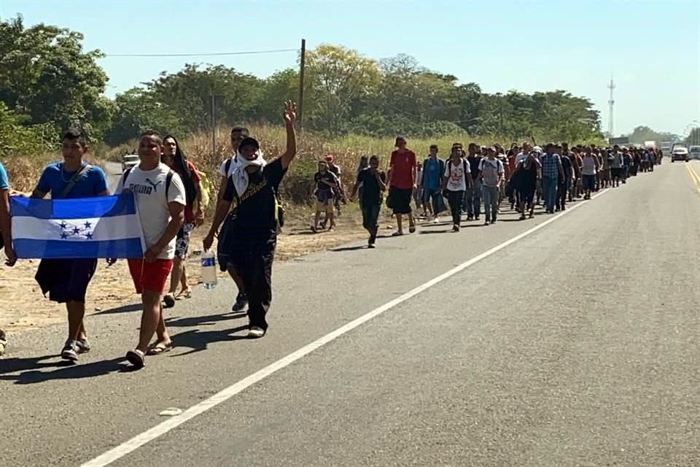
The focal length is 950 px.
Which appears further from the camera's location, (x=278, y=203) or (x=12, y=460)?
(x=278, y=203)

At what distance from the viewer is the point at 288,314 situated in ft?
33.0

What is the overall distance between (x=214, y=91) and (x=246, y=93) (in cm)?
797

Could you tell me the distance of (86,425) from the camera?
5949 millimetres

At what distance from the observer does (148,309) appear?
7.60 m

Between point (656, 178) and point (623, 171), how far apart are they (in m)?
6.81

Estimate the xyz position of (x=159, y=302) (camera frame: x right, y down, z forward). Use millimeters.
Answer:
(-1537, 555, 7652)

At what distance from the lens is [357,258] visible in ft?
50.7

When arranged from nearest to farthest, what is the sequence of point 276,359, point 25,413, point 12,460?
point 12,460, point 25,413, point 276,359

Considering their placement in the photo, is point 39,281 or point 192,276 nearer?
point 39,281

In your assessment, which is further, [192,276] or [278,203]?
[192,276]

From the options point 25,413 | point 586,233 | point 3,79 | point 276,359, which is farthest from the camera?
point 3,79

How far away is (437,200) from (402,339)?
15211mm

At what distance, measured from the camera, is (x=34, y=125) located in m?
47.8

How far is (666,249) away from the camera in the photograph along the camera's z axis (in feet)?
52.3

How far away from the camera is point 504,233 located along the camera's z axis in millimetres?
19469

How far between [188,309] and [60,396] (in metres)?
3.79

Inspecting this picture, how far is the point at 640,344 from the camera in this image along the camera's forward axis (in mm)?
8359

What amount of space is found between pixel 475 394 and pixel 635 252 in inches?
379

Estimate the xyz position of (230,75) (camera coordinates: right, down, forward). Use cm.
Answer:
(-944, -1242, 7469)

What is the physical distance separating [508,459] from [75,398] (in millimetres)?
3080

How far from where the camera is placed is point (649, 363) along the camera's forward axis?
25.0 feet

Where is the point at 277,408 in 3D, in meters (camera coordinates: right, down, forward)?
(-0.48, 1.16, 6.30)
